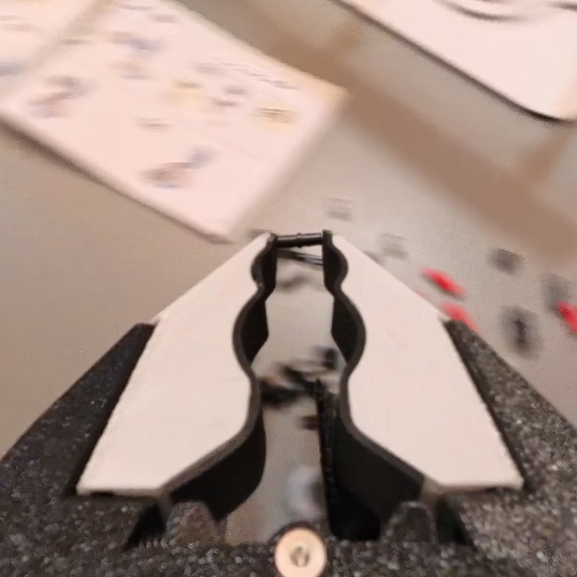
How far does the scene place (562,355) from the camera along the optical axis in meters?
0.186

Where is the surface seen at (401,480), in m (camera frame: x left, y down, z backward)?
(-0.018, 0.029, -0.066)

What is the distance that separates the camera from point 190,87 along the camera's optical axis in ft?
0.874

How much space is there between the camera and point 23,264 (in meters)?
0.228

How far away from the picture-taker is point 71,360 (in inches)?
8.03

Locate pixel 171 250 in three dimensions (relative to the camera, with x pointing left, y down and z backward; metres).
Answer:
(0.060, -0.020, -0.225)

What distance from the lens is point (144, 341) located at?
0.091 m

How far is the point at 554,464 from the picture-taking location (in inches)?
2.54

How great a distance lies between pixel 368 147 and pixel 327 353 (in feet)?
0.408

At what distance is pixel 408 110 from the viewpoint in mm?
253

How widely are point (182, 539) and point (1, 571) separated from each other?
0.022 meters

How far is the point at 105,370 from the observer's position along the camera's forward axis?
0.277ft

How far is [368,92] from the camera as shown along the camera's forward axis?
262 mm

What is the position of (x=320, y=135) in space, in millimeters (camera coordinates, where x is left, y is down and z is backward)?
(-20, -90, -250)
